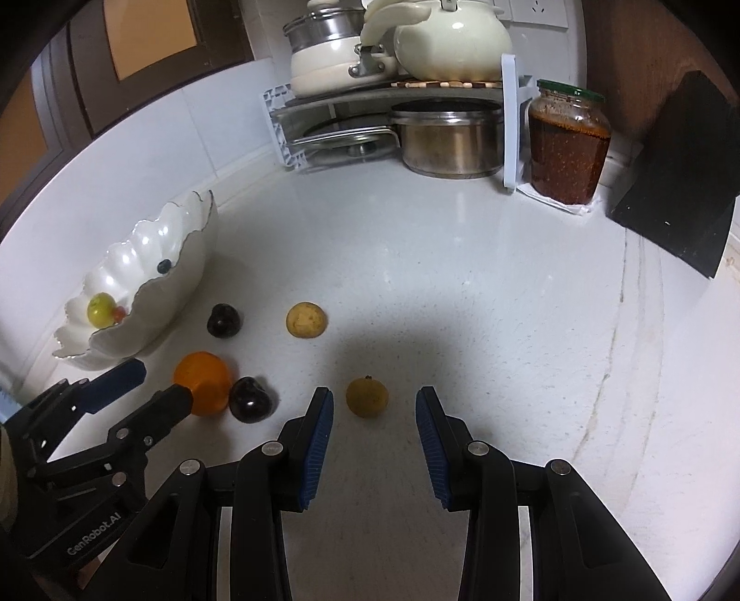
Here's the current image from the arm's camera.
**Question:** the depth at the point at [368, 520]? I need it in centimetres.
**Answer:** 11.6 cm

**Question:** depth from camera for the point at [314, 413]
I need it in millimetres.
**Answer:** 97 mm

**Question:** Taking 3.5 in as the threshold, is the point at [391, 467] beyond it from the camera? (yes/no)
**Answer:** yes

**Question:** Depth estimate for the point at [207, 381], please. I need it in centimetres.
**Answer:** 15.4 cm

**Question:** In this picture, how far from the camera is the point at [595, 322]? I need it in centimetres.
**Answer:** 16.1 cm

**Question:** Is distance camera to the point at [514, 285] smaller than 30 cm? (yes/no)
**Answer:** yes

